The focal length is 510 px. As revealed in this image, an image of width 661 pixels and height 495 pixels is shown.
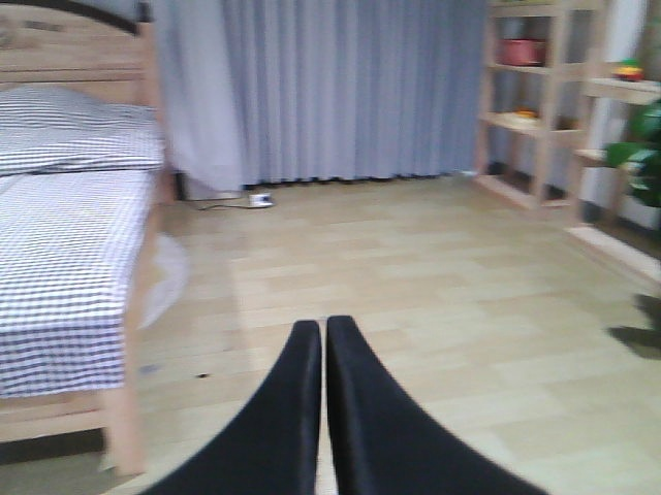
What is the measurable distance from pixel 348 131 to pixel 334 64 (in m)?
0.429

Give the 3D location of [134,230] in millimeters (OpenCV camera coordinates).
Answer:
(-535, 13, 1501)

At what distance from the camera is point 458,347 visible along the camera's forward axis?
68.92 inches

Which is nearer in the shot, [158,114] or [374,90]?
[158,114]

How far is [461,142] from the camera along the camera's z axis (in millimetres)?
3615

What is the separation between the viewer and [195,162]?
3.027m

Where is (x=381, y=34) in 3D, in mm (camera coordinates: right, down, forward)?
(396, -1200, 3221)

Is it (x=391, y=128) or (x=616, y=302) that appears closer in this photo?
(x=616, y=302)

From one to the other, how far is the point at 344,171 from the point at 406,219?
742mm

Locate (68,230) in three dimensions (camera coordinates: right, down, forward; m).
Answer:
(-0.686, 0.012, 1.422)

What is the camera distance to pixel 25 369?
107.3 centimetres

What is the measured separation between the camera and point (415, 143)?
3.536 m

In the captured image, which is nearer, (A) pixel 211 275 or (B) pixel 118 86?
(A) pixel 211 275

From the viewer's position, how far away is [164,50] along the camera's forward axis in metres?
2.889

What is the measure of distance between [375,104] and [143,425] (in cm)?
252.9

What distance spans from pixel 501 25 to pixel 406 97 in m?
0.695

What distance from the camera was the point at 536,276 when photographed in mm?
2241

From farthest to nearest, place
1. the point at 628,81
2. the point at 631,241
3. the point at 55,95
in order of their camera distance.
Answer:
the point at 55,95, the point at 631,241, the point at 628,81

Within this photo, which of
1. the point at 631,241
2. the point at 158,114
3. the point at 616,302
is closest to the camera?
the point at 616,302

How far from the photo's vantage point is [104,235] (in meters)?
1.396

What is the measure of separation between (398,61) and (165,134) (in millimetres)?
1528

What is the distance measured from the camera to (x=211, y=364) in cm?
165.3

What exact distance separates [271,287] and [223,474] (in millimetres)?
2096
